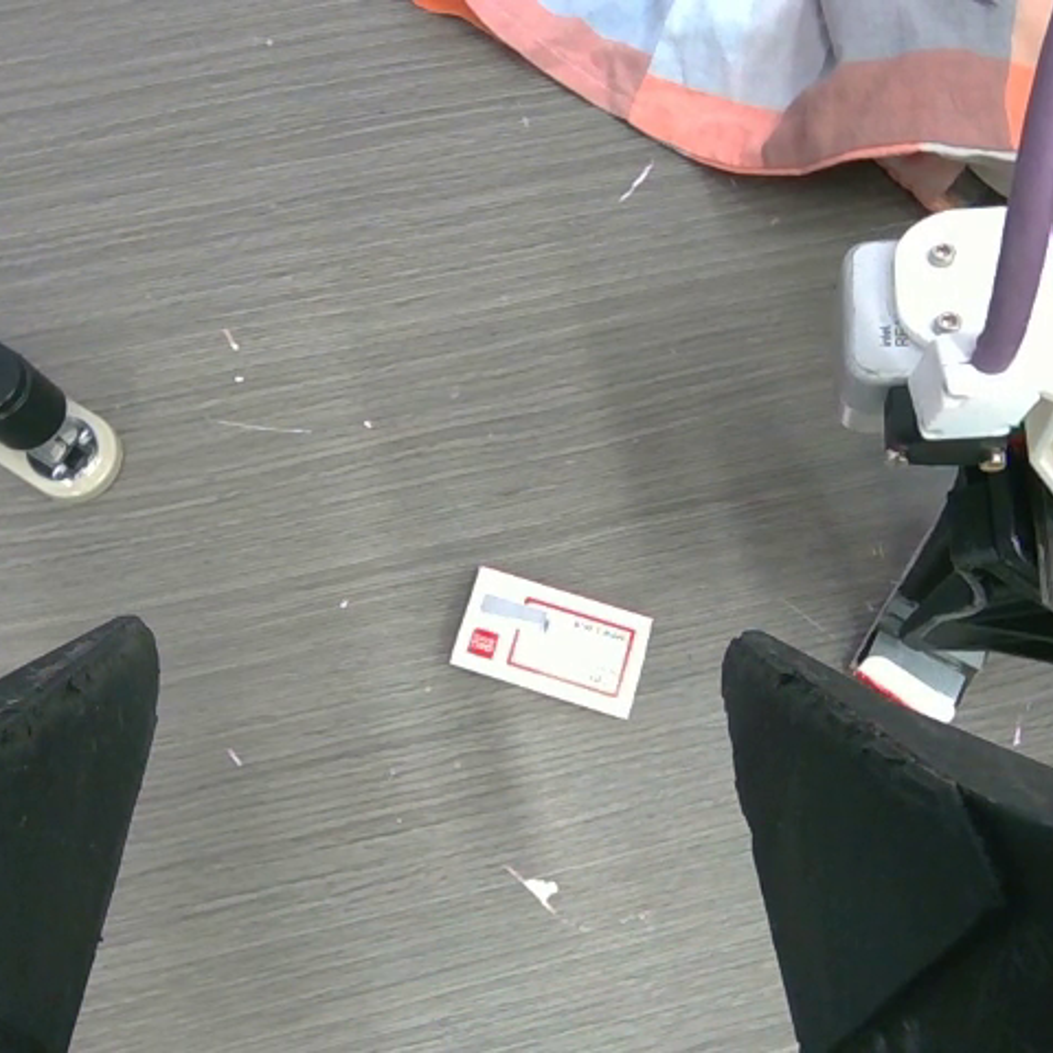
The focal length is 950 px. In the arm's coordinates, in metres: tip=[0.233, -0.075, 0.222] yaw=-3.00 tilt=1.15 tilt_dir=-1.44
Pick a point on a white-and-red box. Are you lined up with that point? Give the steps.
White-and-red box: pixel (542, 637)
Where the gripper would land, going straight down: (429, 734)
Offset right in the picture ≈ 0.042 m
Offset up in the picture ≈ 0.034 m
Picture right, in the arm's axes = (cos(yaw), sin(yaw)) = (cos(-3.00), sin(-3.00)) = (-0.990, -0.141)
Picture up, in the arm's axes = (-sin(yaw), cos(yaw)) = (0.141, -0.990)
Move = offset right · picture right + offset up · picture up = 0.042 · (-0.990, -0.141) + 0.034 · (0.141, -0.990) = (-0.037, -0.040) m
Target = tip + move = (0.233, -0.075) + (-0.037, -0.040) = (0.196, -0.115) m
Length of the move = √((-0.037)² + (-0.040)²) = 0.054 m
Lined up (within 0.02 m)? 0.054 ≥ 0.02, so no
